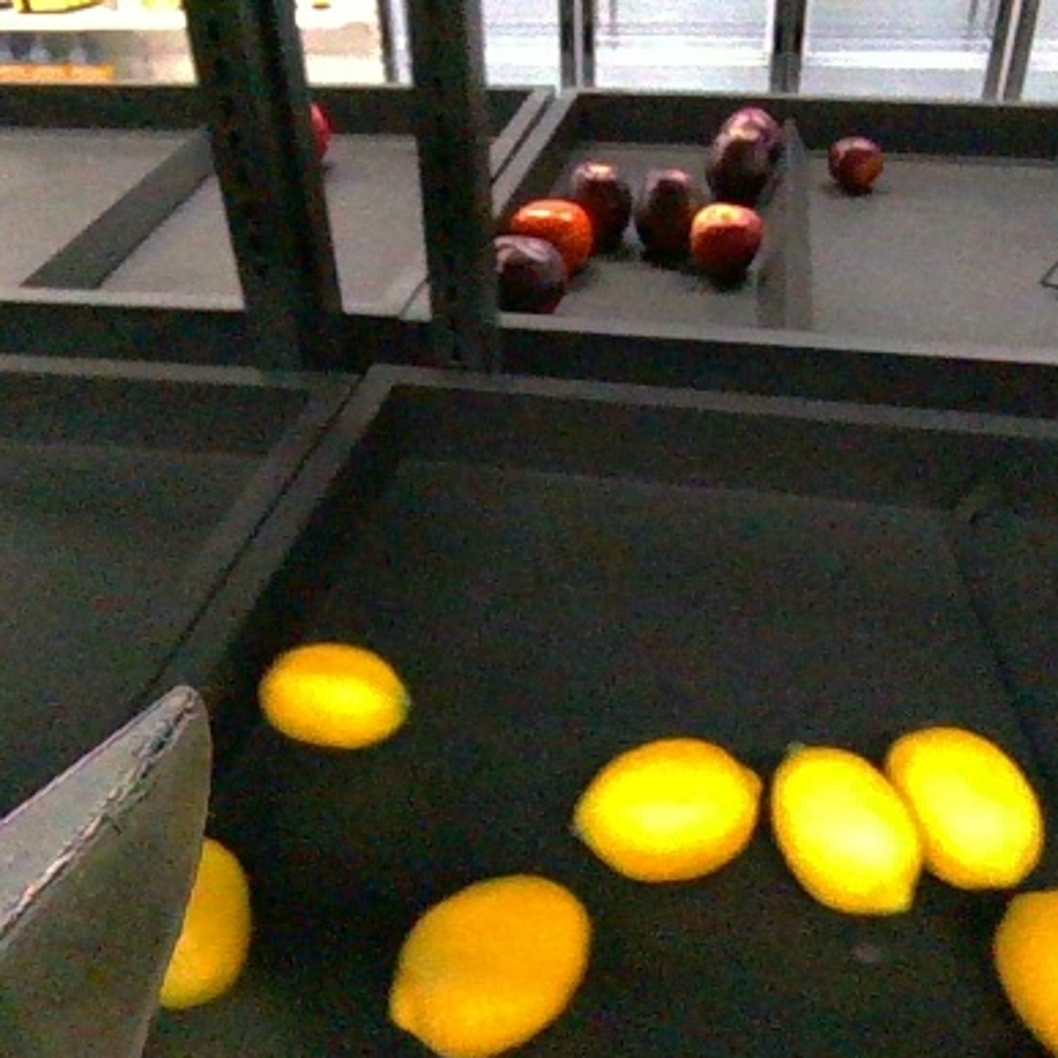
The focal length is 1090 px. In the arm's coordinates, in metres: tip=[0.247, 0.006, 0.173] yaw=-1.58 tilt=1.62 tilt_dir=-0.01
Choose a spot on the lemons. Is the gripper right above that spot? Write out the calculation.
Lemons: at (668, 810)
Spot straight below the gripper: below the picture
Offset right in the picture ≈ 0.030 m
Offset up in the picture ≈ 0.311 m
Picture right, in the arm's axes = (cos(yaw), sin(yaw)) = (cos(-1.58), sin(-1.58)) = (-0.009, -1.000)
Picture up, in the arm's axes = (-sin(yaw), cos(yaw)) = (1.000, -0.009)
Move = offset right * picture right + offset up * picture up = 0.030 * (-0.009, -1.000) + 0.311 * (1.000, -0.009) = (0.311, -0.033) m
Target = tip + move = (0.247, 0.006) + (0.311, -0.033) = (0.558, -0.027) m
Distance to move = sqrt(0.311^2 + (-0.033)^2) = 0.313 m
Lined up (within 0.02 m)? 0.313 >= 0.02, so no
